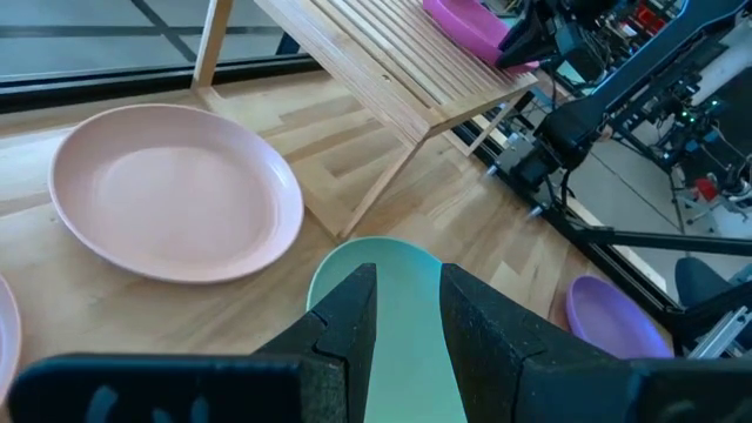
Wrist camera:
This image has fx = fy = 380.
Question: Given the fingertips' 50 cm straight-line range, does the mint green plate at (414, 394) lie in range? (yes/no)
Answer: yes

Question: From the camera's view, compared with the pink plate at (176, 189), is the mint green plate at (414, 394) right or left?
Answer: right

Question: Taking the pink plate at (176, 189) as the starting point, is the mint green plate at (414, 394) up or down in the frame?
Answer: down

